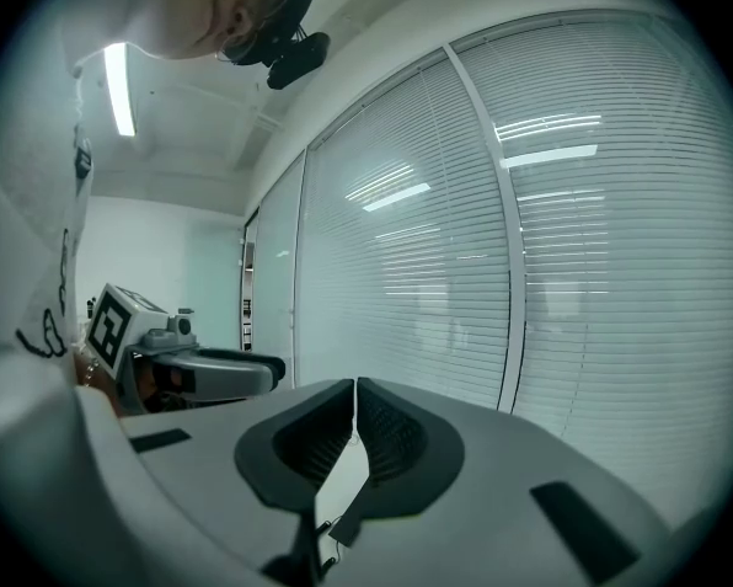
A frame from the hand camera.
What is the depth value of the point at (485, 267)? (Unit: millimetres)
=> About 440 mm.
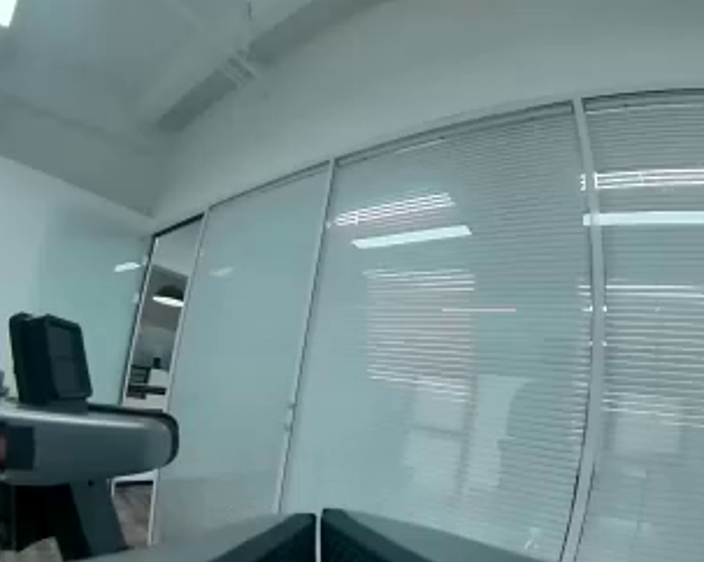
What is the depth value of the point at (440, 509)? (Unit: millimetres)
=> About 969 mm.
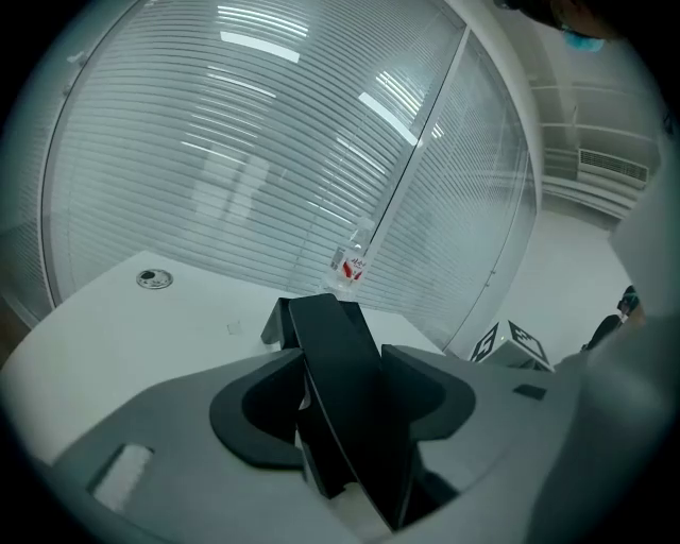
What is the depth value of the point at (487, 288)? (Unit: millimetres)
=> About 982 mm.
